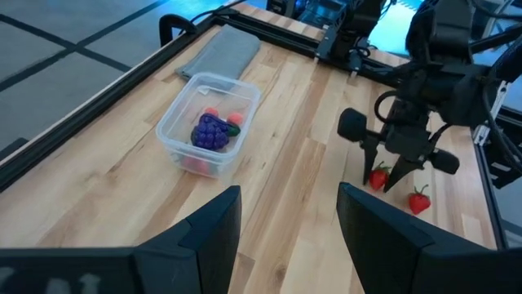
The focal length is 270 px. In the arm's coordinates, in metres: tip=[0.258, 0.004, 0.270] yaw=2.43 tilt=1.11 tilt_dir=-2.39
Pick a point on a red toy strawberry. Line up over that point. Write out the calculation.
Red toy strawberry: at (419, 201)
Going straight down, the gripper lands: below the picture
Gap right in the picture ≈ 0.310 m
Gap up in the picture ≈ 0.178 m
Picture right, in the arm's axes = (cos(yaw), sin(yaw)) = (cos(2.43), sin(2.43)) = (-0.757, 0.653)
Picture up, in the arm's axes = (-sin(yaw), cos(yaw)) = (-0.653, -0.757)
Move = gap right * picture right + gap up * picture up = 0.310 * (-0.757, 0.653) + 0.178 * (-0.653, -0.757) = (-0.351, 0.068) m
Goal = tip + move = (0.258, 0.004) + (-0.351, 0.068) = (-0.093, 0.072) m
Length of the move = sqrt((-0.351)^2 + 0.068^2) = 0.358 m
Lined up to begin with (within 0.02 m)? 0.358 >= 0.02, so no
